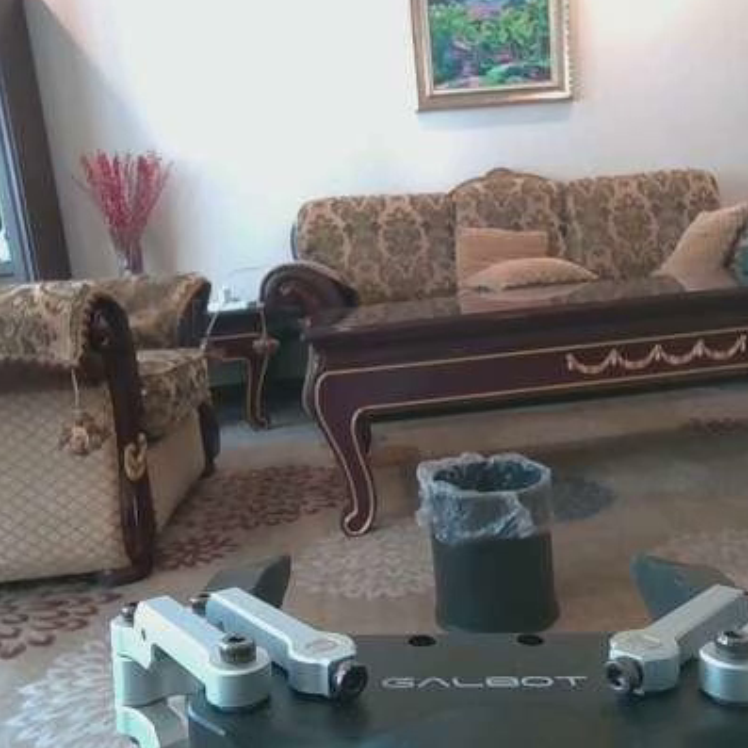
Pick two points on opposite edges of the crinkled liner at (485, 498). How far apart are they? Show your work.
True size: about 22.2 cm
Edges: (421, 498), (551, 498)
Apparent size = 551 - 421 = 130 px
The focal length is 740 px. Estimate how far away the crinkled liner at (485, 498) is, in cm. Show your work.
Depth = focal length * true size / apparent size = 740 * 22.2 / 130 = 126.4 cm
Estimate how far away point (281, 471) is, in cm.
245.4
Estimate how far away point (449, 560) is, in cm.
126.9
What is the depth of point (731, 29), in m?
3.75
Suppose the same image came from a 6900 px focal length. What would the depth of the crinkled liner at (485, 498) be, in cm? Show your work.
Depth = focal length * true size / apparent size = 6900 * 22.2 / 130 = 1178.3 cm
